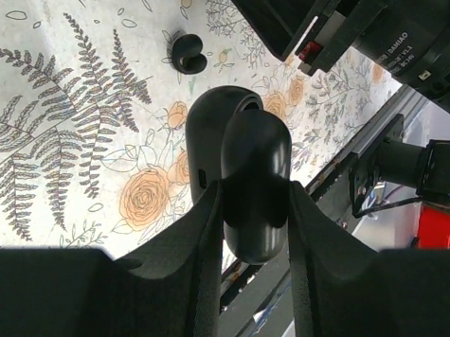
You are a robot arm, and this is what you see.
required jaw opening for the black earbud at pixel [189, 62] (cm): 1.9
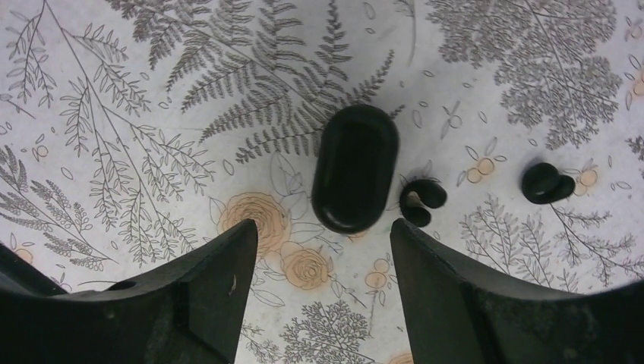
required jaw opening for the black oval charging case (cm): 3.9
